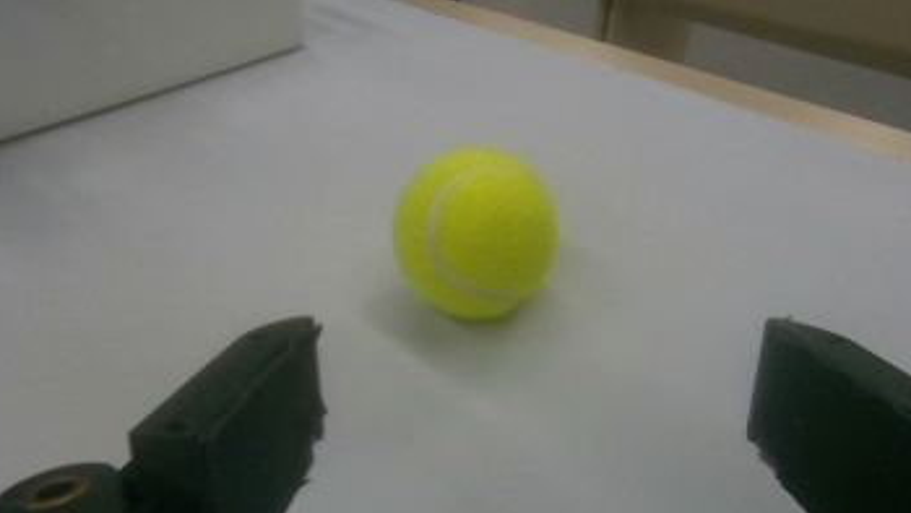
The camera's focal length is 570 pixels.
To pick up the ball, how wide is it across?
6 centimeters
